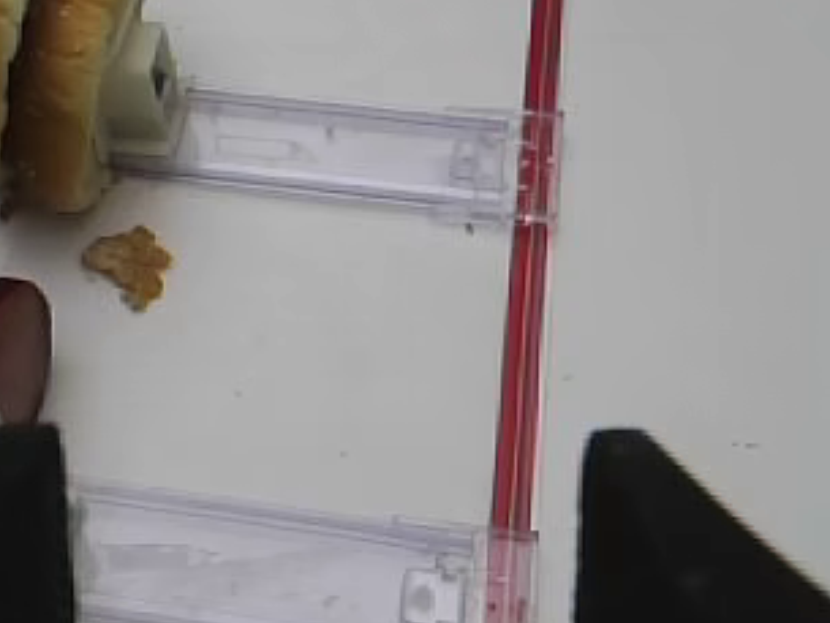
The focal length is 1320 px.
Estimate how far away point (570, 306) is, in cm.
37.3
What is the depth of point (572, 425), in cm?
35.3
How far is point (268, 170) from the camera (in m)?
0.401
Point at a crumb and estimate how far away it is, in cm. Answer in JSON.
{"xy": [134, 259], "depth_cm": 38.3}
